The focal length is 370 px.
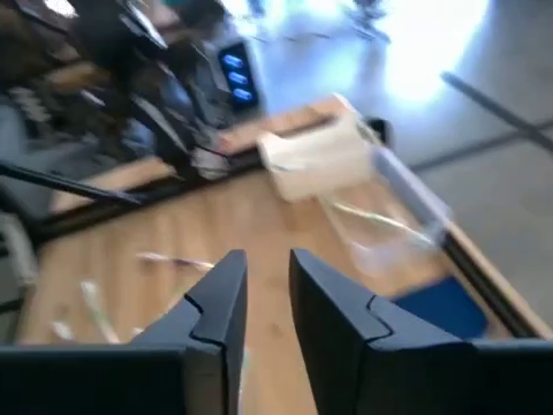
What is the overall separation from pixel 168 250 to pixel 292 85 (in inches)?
90.09

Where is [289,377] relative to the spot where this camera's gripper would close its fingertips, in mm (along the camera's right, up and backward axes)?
(17, -208, -391)

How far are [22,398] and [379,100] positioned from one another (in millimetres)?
2534

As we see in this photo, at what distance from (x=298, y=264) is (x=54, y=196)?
37.72 inches

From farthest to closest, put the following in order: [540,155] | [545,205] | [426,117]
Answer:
[426,117]
[540,155]
[545,205]

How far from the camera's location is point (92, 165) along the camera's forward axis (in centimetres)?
212.1

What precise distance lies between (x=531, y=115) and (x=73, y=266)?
221.0cm

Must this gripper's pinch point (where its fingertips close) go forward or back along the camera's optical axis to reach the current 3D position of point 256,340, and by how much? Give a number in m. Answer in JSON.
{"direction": "forward", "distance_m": 0.434}

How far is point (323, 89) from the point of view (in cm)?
261.6

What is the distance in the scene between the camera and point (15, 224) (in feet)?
2.34

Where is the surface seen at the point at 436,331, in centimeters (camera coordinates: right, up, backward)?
(2.6, -2.0, -6.5)

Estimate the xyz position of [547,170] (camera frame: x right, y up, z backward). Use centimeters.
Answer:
(117.9, 16.4, -174.5)

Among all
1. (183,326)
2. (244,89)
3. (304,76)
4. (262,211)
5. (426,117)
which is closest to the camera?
(183,326)

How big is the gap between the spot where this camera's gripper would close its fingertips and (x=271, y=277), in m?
0.52

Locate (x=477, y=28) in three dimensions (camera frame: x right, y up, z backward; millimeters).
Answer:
(1404, 1259, -2747)

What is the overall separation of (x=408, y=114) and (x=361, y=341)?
7.696ft

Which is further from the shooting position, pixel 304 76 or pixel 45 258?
pixel 304 76

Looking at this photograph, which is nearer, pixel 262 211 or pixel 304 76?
pixel 262 211

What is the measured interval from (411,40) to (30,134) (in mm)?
2618

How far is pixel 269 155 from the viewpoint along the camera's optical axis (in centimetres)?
72.4

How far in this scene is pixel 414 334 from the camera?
6.4 cm

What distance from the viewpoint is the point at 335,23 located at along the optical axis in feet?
10.92

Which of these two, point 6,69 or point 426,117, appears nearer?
point 6,69

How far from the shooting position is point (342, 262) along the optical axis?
611 mm

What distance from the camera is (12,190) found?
27.85 inches

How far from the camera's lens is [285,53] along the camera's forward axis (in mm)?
3155

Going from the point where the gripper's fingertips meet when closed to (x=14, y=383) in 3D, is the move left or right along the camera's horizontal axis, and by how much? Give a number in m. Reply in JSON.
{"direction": "left", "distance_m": 0.024}
